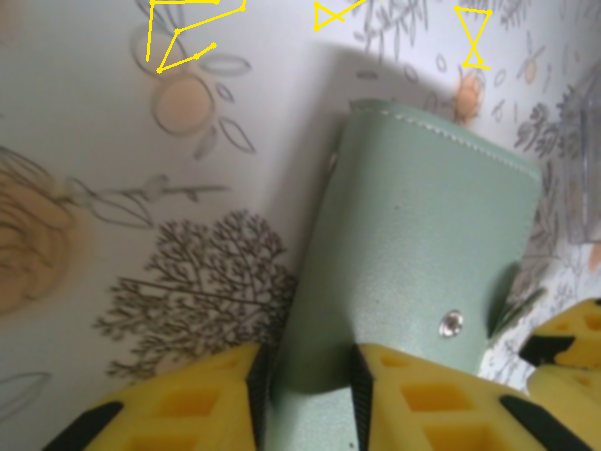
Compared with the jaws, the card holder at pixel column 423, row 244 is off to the right.
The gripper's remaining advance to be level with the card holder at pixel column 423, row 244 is 0.5 inches.
